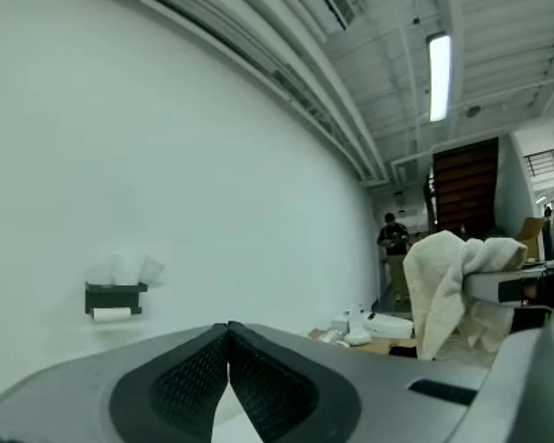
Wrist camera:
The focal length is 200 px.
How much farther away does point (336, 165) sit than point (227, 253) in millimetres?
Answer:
Approximately 1790 mm
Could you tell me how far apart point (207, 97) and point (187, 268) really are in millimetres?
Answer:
Approximately 901 mm
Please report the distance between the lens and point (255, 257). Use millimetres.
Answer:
Approximately 1062 mm
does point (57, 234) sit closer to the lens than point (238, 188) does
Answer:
Yes
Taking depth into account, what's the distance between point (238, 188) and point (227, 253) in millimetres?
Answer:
Approximately 349 mm
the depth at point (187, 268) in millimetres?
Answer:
Approximately 719 mm
